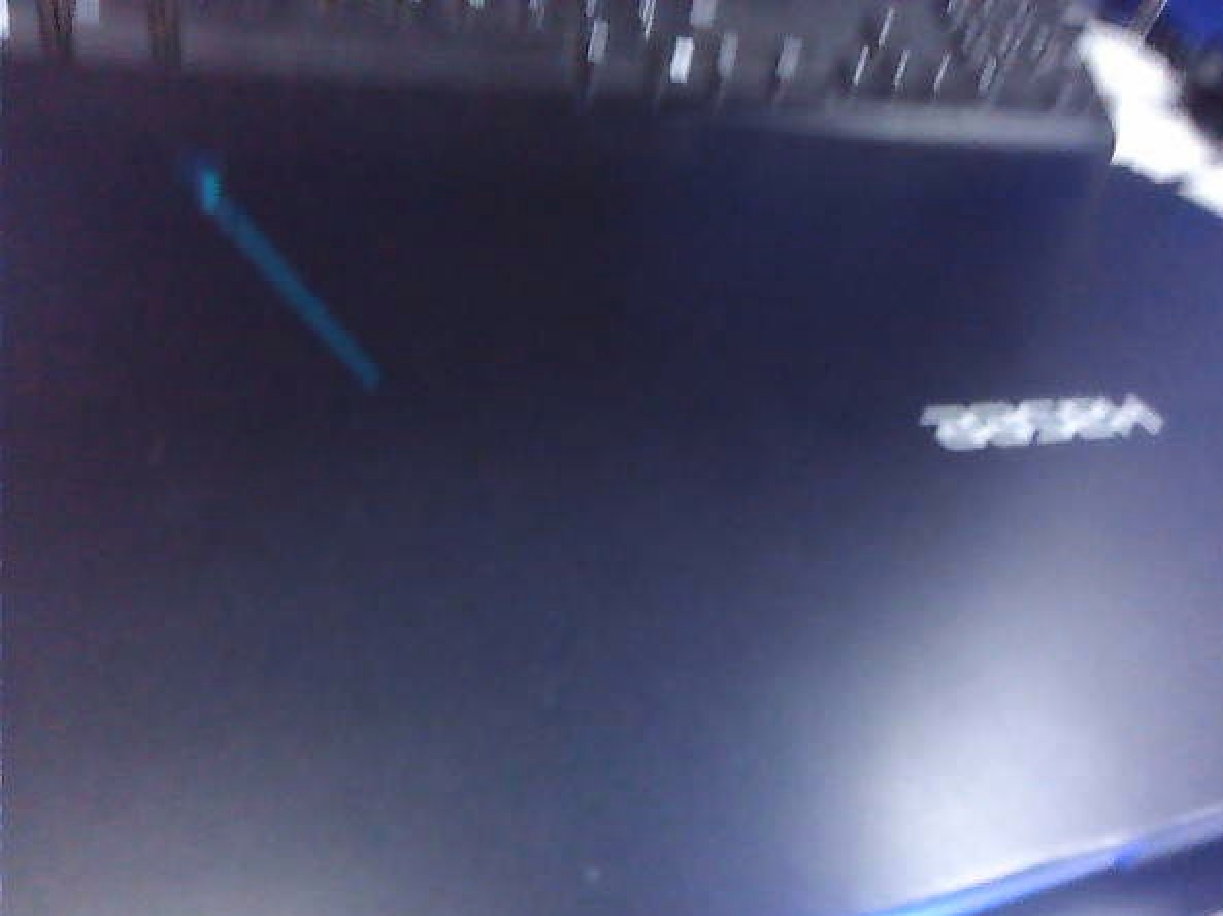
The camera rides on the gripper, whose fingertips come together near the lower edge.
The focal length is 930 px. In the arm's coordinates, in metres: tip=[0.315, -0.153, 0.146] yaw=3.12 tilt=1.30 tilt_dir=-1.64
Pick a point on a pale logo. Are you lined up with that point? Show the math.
Pale logo: pixel (1042, 423)
Where the gripper would land if lowered vertically: below the picture
Gap right in the picture ≈ 0.116 m
Gap up in the picture ≈ 0.154 m
Picture right, in the arm's axes = (cos(yaw), sin(yaw)) = (cos(3.12), sin(3.12)) = (-1.000, 0.022)
Picture up, in the arm's axes = (-sin(yaw), cos(yaw)) = (-0.022, -1.000)
Move = gap right × picture right + gap up × picture up = 0.116 × (-1.000, 0.022) + 0.154 × (-0.022, -1.000) = (-0.119, -0.151) m
Target = tip + move = (0.315, -0.153) + (-0.119, -0.151) = (0.196, -0.304) m
Length of the move = √((-0.119)² + (-0.151)²) = 0.192 m
Lined up (within 0.02 m)? 0.192 ≥ 0.02, so no
